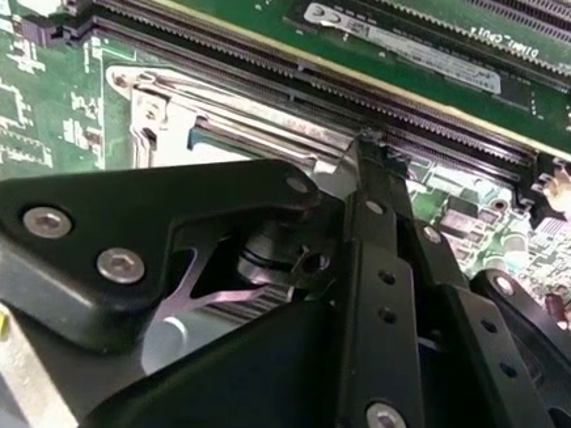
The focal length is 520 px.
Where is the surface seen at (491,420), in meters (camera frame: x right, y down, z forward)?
(0.029, 0.029, 0.070)

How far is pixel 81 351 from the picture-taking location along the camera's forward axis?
0.239 feet

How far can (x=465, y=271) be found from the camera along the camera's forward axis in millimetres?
185

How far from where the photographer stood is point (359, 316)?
0.077m

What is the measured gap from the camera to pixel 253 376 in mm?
70

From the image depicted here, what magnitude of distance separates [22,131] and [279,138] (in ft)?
0.326

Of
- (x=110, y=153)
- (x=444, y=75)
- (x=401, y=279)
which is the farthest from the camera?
(x=110, y=153)

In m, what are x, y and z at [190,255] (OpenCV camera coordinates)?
(-0.017, 0.008, 0.097)

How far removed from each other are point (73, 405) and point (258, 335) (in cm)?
2.5

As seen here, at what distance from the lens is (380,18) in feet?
0.403

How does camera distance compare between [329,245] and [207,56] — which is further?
[207,56]

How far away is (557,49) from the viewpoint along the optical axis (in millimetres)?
123

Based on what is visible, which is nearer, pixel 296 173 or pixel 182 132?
pixel 296 173

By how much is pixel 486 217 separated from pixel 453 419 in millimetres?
103

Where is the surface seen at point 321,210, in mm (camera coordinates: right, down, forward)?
(8, -1, 121)

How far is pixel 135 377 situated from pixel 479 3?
0.101 meters

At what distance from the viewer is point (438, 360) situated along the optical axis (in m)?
0.087

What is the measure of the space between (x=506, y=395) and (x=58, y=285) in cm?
6.3

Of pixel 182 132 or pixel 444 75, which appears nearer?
pixel 444 75

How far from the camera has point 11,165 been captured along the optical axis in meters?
0.212

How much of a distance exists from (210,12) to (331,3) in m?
0.032

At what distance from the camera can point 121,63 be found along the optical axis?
0.162 meters

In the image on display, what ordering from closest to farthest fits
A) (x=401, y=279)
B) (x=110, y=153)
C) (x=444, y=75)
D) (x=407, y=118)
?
(x=401, y=279), (x=444, y=75), (x=407, y=118), (x=110, y=153)
